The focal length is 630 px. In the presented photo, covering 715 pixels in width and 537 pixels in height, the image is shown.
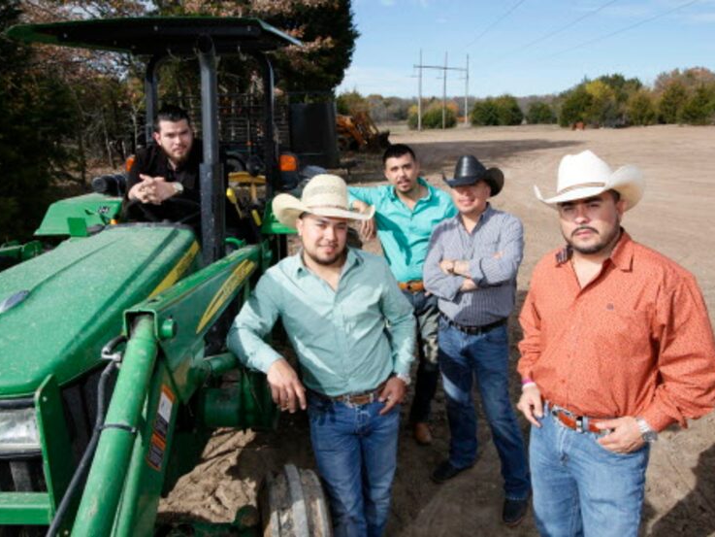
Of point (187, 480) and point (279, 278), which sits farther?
point (187, 480)

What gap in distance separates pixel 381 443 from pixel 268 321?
27.0 inches

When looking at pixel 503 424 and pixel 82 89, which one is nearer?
pixel 503 424

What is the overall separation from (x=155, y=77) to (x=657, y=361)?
371cm

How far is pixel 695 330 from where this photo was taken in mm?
1958

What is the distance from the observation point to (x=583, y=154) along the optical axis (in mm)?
2282

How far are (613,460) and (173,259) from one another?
78.4 inches

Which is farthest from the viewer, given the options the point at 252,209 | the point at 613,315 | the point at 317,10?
the point at 317,10

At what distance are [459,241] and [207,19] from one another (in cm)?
172

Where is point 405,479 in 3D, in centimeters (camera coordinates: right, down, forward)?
(28, 122, 365)

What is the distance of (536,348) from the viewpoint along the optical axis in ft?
8.11

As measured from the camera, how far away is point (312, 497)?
7.64 ft

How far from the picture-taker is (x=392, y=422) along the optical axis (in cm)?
257

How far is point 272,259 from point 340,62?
18531mm

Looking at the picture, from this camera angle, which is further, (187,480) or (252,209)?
(252,209)

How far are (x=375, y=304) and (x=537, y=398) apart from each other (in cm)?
71

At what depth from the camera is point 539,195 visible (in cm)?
272

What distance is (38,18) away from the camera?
468 inches

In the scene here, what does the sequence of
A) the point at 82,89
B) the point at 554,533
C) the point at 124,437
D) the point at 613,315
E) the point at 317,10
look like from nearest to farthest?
the point at 124,437, the point at 613,315, the point at 554,533, the point at 82,89, the point at 317,10

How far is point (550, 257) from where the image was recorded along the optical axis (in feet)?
7.70

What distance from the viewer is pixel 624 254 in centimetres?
208

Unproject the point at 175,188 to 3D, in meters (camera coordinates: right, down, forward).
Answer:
(-0.95, -0.41, 3.24)

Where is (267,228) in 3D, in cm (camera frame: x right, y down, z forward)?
(-59, -26, 406)
